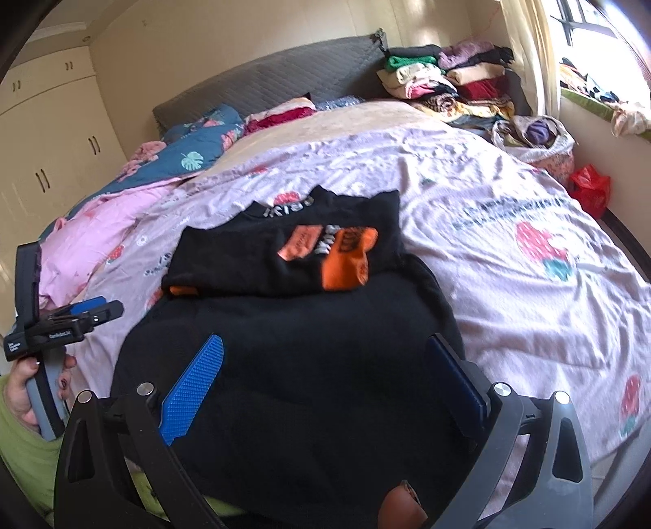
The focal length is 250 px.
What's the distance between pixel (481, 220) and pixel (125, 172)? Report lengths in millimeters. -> Approximately 1309 mm.
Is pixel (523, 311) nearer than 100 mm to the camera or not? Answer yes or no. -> No
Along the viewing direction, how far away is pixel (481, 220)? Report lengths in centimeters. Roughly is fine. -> It's 30 cm away.
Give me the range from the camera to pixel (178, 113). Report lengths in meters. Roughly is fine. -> 1.65 m from the camera.
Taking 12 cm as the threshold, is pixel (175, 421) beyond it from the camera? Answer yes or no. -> No
